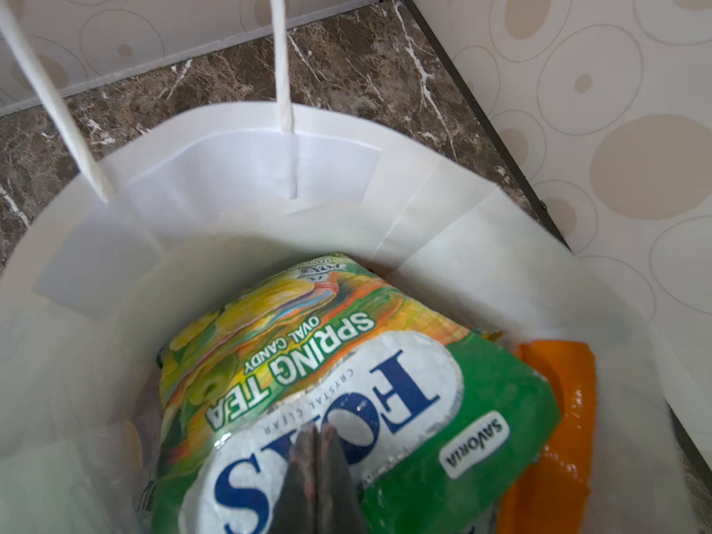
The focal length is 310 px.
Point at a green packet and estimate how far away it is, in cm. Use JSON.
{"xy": [322, 348], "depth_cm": 11.7}
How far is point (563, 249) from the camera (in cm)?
10.2
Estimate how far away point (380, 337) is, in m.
0.11
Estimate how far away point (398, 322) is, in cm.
11.9
